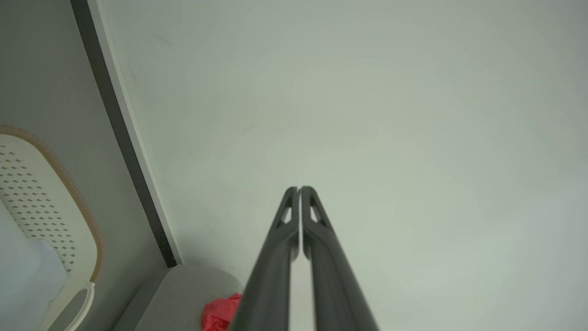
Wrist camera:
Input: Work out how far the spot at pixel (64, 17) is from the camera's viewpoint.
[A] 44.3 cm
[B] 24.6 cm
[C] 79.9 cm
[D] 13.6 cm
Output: [A]
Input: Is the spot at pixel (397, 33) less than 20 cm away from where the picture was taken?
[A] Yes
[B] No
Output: [B]
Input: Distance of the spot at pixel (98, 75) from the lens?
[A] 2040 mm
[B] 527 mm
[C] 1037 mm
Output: [B]
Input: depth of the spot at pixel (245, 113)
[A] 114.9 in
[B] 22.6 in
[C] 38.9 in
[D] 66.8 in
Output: [B]
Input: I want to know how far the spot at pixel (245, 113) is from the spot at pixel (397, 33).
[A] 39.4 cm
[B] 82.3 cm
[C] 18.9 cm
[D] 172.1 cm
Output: [A]
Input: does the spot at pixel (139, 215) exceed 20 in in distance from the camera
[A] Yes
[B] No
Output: [A]
